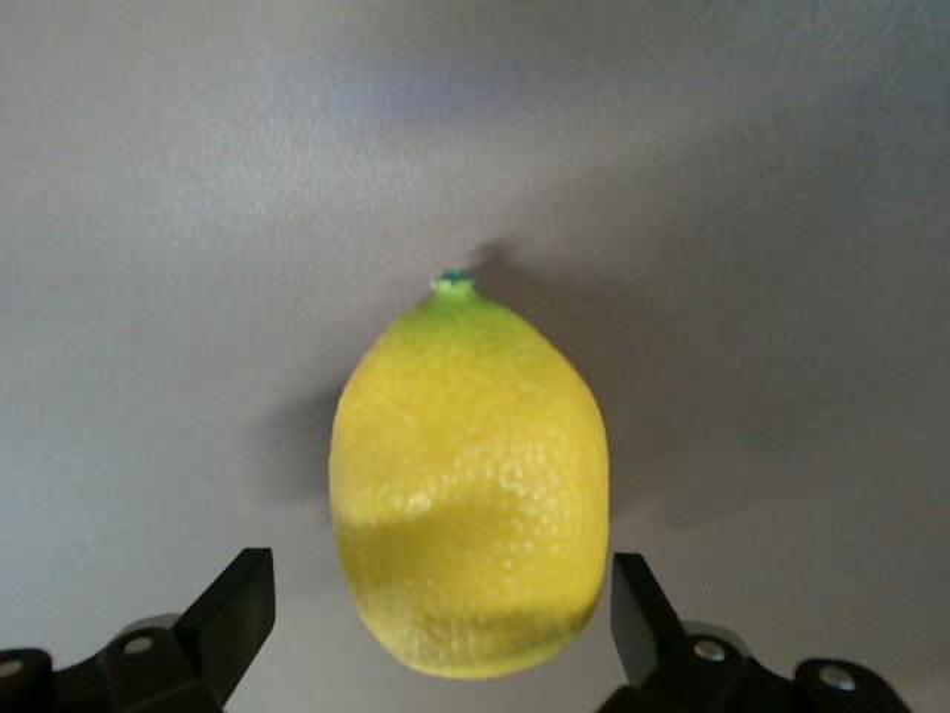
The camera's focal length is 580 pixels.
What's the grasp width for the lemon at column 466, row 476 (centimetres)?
5.9 cm.

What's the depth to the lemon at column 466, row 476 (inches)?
4.0 in.

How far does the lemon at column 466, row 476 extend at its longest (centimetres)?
8.2 cm.

